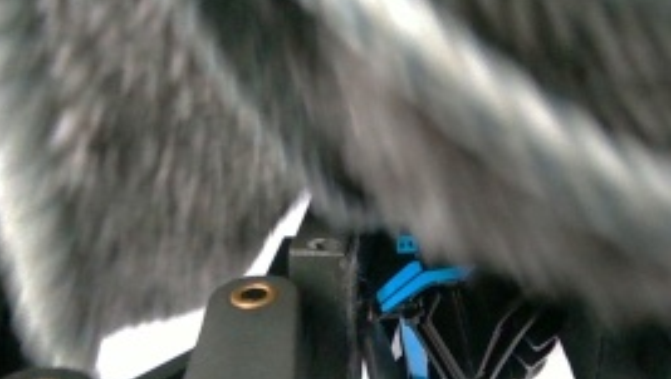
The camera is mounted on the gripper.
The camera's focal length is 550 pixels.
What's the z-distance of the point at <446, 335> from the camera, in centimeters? Close to 8.2 centimeters.
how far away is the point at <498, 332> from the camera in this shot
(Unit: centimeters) About 7.9 centimeters.
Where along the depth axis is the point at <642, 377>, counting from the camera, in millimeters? It's roughly 68 millimeters from the lens.
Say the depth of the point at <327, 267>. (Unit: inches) It's about 2.9 inches away.
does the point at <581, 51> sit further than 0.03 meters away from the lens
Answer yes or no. yes
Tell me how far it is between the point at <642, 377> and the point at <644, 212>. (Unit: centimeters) I'd say 3.0 centimeters.
